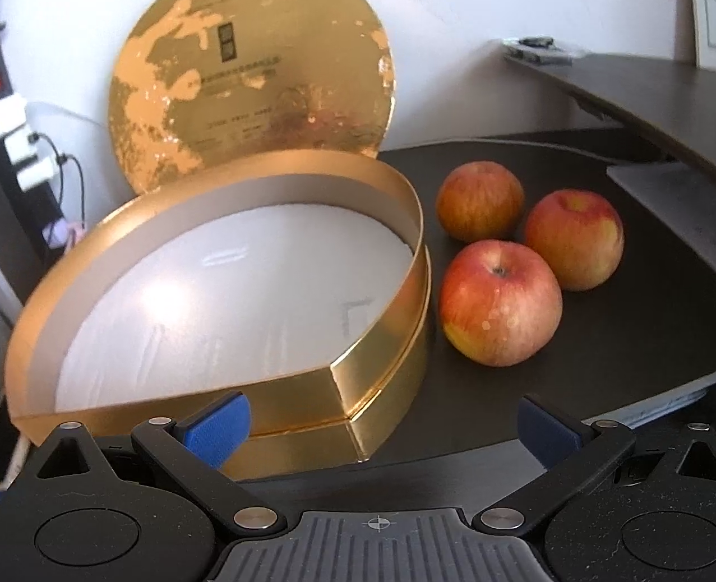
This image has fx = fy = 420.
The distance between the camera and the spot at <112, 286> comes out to 424 millimetres.
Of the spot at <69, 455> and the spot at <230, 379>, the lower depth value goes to the spot at <69, 455>.
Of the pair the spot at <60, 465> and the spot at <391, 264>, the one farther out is the spot at <391, 264>.
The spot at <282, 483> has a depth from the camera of 247 millimetres.
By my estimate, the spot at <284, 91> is 440 millimetres from the camera.
